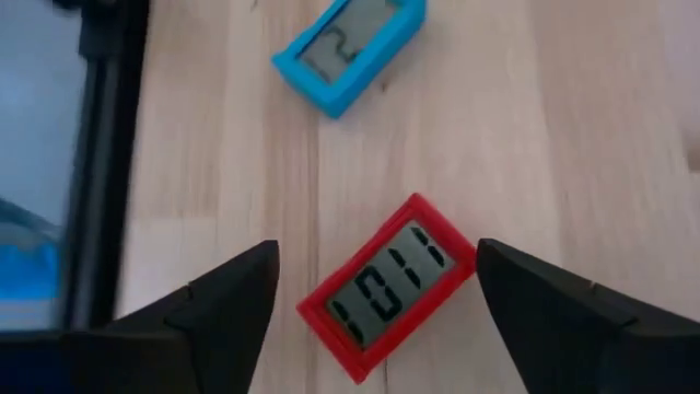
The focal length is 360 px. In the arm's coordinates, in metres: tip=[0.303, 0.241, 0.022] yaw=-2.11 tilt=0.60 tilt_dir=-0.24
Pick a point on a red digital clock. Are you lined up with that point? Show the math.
Red digital clock: pixel (389, 281)
Spot straight below the gripper: (389, 258)
Offset right in the image ≈ 0.000 m
Offset up in the image ≈ -0.008 m
Image right, in the arm's axes = (cos(yaw), sin(yaw)) = (cos(-2.11), sin(-2.11)) = (-0.513, -0.858)
Image up, in the arm's axes = (-sin(yaw), cos(yaw)) = (0.858, -0.513)
Move = offset right * image right + offset up * image up = 0.000 * (-0.513, -0.858) + (-0.008) * (0.858, -0.513) = (-0.007, 0.004) m
New position = tip + move = (0.303, 0.241) + (-0.007, 0.004) = (0.296, 0.245) m
Length of the move = sqrt((-0.007)^2 + 0.004^2) = 0.008 m
Lined up (within 0.02 m)? 0.008 < 0.02, so yes
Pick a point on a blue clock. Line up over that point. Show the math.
Blue clock: pixel (349, 49)
Spot straight below the gripper: (389, 258)
Offset right in the image ≈ -0.015 m
Offset up in the image ≈ 0.088 m
Image right, in the arm's axes = (cos(yaw), sin(yaw)) = (cos(-2.11), sin(-2.11)) = (-0.513, -0.858)
Image up, in the arm's axes = (-sin(yaw), cos(yaw)) = (0.858, -0.513)
Move = offset right * image right + offset up * image up = -0.015 * (-0.513, -0.858) + 0.088 * (0.858, -0.513) = (0.083, -0.032) m
New position = tip + move = (0.303, 0.241) + (0.083, -0.032) = (0.386, 0.209) m
Length of the move = sqrt(0.083^2 + (-0.032)^2) = 0.089 m
Lined up already (within 0.02 m)? 0.089 >= 0.02, so no
